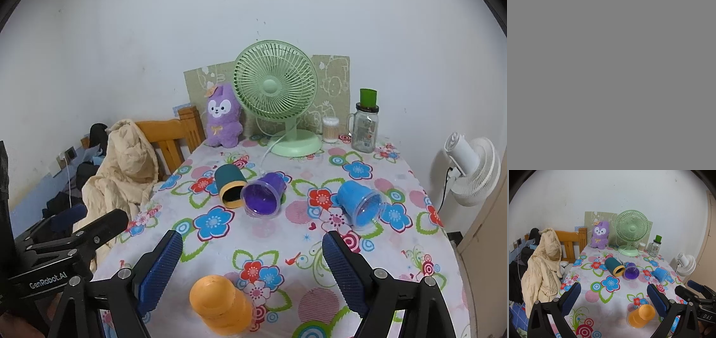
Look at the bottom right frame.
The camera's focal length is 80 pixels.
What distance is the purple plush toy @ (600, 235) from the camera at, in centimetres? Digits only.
57.4
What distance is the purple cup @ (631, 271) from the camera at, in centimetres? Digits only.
42.5
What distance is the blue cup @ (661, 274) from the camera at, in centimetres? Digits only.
36.0
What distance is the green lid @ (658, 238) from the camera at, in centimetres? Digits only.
55.5
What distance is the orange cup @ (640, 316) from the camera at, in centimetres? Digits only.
15.9
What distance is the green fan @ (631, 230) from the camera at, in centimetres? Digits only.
44.1
